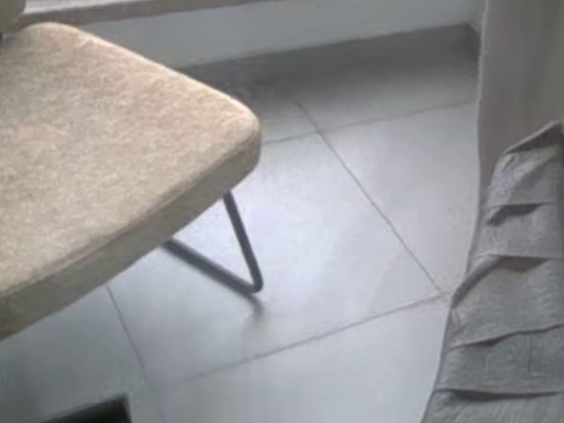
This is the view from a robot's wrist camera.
Check whether the distance from the camera to the spot at pixel 228,349 exceeds 3 metres. Return a boolean.
False
Which is the far one, the spot at pixel 271,308 or the spot at pixel 378,90?
The spot at pixel 378,90
Can you tell if the spot at pixel 118,194 is more than 3 metres away from the camera? Return a boolean.
False
Give the depth of the spot at pixel 18,98 relative to the camera. No need to be exact.
Roughly 1.5 metres
